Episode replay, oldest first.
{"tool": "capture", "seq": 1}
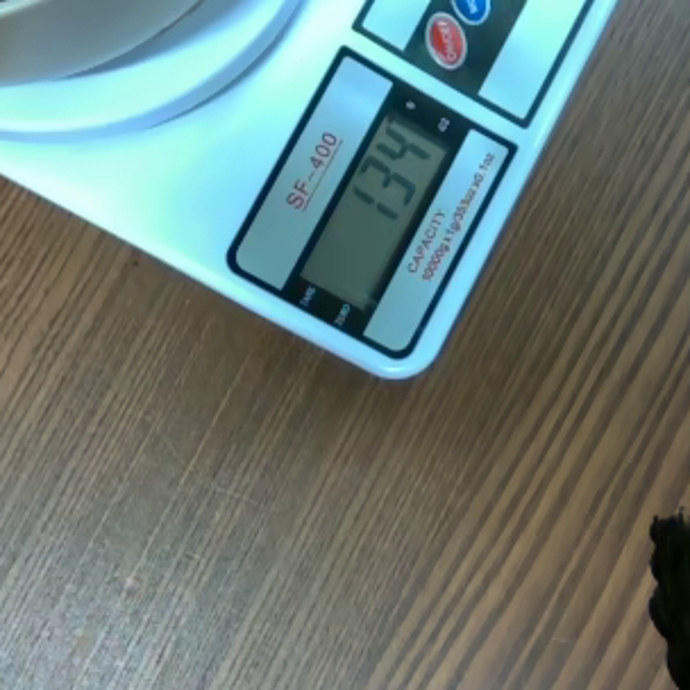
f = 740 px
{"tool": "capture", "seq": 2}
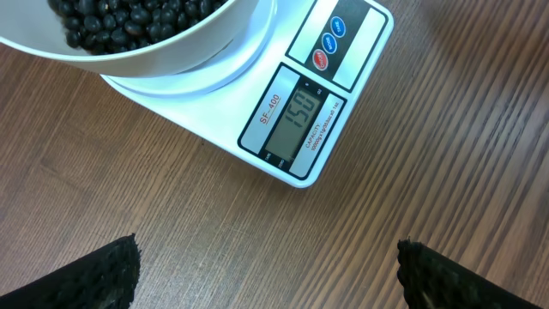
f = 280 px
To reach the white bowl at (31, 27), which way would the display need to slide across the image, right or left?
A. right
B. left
B

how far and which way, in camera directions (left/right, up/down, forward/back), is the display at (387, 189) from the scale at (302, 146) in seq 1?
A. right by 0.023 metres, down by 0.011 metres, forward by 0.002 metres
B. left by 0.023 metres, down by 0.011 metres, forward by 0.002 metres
A

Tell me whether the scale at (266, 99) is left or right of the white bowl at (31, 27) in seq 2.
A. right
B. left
A

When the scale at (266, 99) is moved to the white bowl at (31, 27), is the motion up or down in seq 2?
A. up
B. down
A

